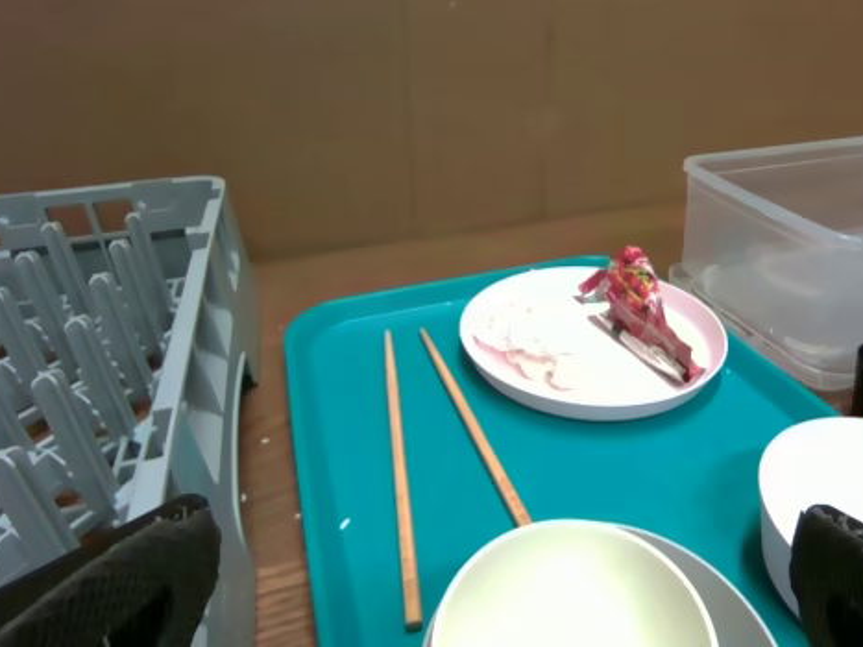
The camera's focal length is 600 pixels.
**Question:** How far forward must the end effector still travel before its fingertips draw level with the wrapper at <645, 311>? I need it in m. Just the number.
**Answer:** 0.31

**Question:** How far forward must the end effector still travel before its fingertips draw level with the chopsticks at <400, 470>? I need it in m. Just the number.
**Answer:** 0.19

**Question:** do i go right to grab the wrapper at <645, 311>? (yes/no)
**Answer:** Yes.

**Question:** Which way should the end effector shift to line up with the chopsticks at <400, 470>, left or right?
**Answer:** left

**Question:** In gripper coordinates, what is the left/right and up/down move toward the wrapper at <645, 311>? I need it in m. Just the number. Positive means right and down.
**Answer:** (0.10, 0.11)

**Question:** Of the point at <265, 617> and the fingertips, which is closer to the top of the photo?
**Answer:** The fingertips.

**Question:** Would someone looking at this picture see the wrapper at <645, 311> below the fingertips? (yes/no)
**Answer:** No.

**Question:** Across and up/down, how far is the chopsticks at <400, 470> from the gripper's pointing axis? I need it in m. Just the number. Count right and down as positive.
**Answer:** (-0.06, 0.15)

